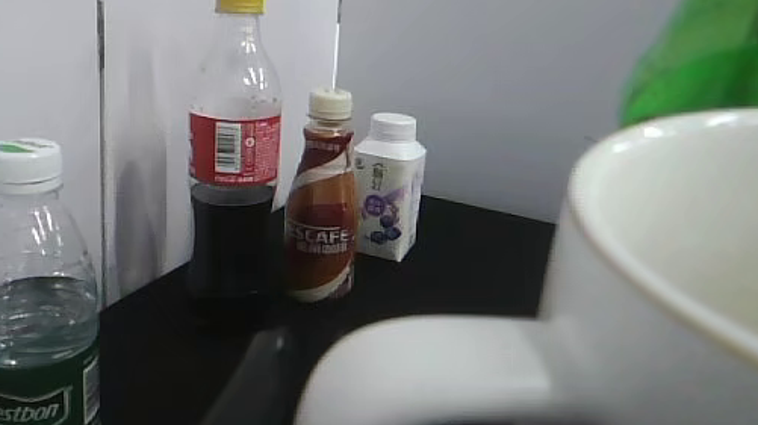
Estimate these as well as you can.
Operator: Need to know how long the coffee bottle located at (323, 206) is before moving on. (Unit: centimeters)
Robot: approximately 16.2 cm
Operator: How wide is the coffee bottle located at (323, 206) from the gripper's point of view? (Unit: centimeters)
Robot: approximately 5.1 cm
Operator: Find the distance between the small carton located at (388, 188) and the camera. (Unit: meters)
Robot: approximately 0.660 m
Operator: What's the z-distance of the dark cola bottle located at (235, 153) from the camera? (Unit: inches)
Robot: approximately 19.1 in
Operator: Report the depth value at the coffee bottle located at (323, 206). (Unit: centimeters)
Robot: approximately 56.2 cm
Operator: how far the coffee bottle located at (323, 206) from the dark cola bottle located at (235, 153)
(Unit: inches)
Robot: approximately 4.1 in
